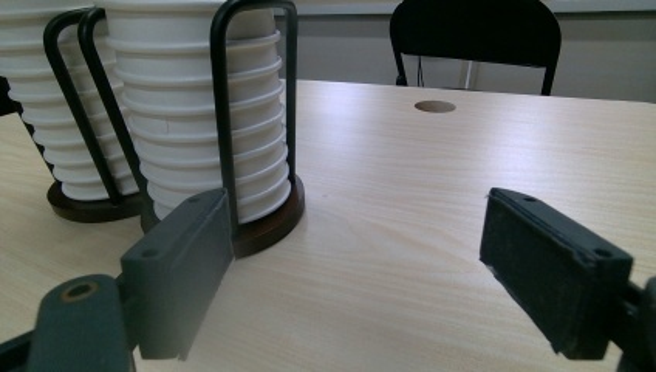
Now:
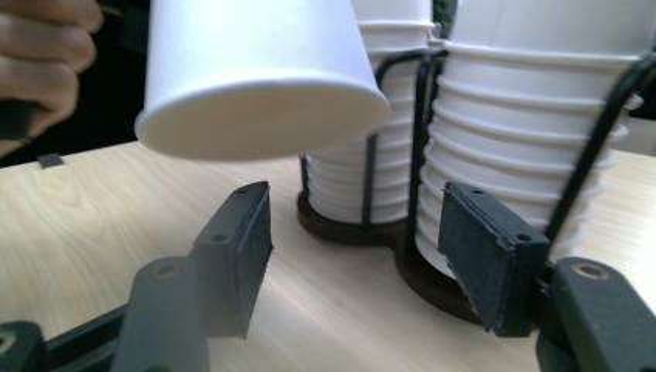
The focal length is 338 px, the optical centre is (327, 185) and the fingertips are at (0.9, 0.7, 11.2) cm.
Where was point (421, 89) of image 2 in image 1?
[89, 53]
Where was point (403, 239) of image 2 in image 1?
[149, 205]
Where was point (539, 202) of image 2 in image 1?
[209, 142]
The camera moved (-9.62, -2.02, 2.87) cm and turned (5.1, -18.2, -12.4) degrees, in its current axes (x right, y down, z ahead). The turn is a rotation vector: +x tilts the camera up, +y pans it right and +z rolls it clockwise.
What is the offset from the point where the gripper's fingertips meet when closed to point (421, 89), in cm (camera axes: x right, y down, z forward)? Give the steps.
In image 1: (89, 53)
Lens distortion: small
Without the rotation = (89, 53) rotated by (-5.1, 18.2, 12.4) degrees = (252, 72)
Parallax in x = 252 - 421 = -169 px
Pixels from centre = 252 - 327 = -75 px
Depth = (focal length * move right - pixels from centre * move ahead) / parallax = (338 * (-9.62) - (-75) * 2.87) / (-169) = (-3251.56 - (-215.25)) / (-169) = -3036.31 / (-169) = 18.0 cm
Right of the camera = (x - centre x) * depth / focal length = (421 - 327) * 18.0 / 338 = 5.0 cm
Down from the camera = (y - centre y) * depth / focal length = (89 - 185) * 18.0 / 338 = -5.1 cm
Offset = (right, down, depth) - fingertips = (5.0, -5.1, 18.0) - (0.9, 0.7, 11.2) = (4.1, -5.8, 6.8) cm
Between the fingers? no
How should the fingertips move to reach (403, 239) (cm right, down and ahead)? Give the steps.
In image 1: (149, 205)
Lens distortion: small
Without the rotation = (149, 205) rotated by (-5.1, 18.2, 12.4) degrees = (266, 208)
Parallax in x = 266 - 403 = -137 px
Pixels from centre = 266 - 327 = -61 px
Depth = (focal length * move right - pixels from centre * move ahead) / parallax = (338 * (-9.62) - (-61) * 2.87) / (-137) = (-3251.56 - (-175.07)) / (-137) = -3076.49 / (-137) = 22.5 cm
Right of the camera = (x - centre x) * depth / focal length = (403 - 327) * 22.5 / 338 = 5.1 cm
Down from the camera = (y - centre y) * depth / focal length = (239 - 185) * 22.5 / 338 = 3.6 cm
Offset = (right, down, depth) - fingertips = (5.1, 3.6, 22.5) - (0.9, 0.7, 11.2) = (4.2, 2.9, 11.3) cm
Between the fingers? no
